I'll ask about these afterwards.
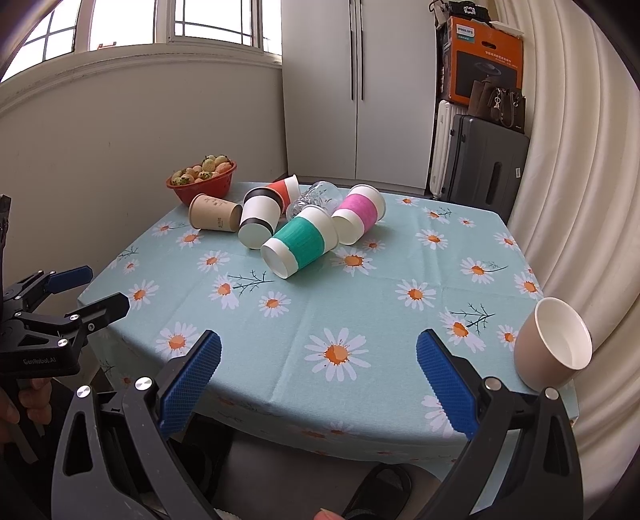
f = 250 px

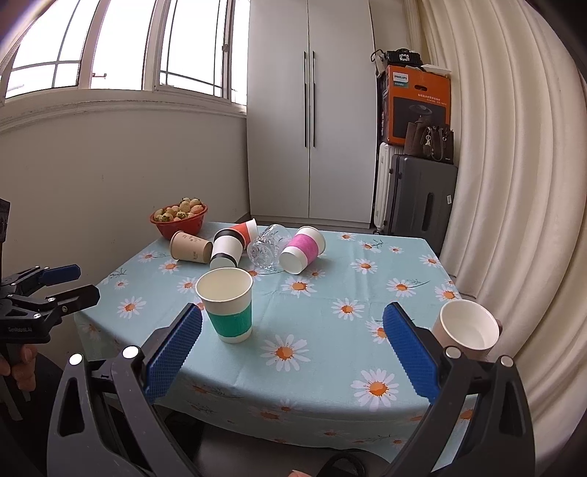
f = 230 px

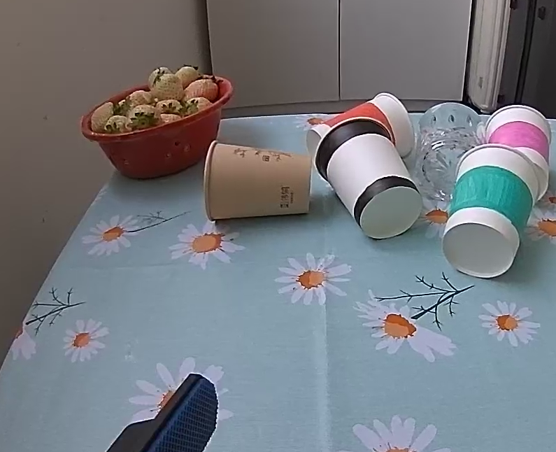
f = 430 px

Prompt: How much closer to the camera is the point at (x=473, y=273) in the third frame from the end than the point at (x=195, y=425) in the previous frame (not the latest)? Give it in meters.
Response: 0.113m

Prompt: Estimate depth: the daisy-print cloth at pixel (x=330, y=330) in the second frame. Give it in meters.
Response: 0.317m

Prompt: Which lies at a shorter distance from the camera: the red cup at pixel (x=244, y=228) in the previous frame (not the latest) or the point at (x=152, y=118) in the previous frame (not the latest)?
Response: The red cup at pixel (x=244, y=228) in the previous frame (not the latest)

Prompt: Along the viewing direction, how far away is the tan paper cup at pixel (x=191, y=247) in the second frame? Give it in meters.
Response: 0.468m

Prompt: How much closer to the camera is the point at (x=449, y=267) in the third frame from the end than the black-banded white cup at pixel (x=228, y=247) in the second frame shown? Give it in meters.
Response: 0.105m

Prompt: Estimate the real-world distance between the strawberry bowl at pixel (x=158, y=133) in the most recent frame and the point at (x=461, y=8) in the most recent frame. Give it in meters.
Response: 1.459m

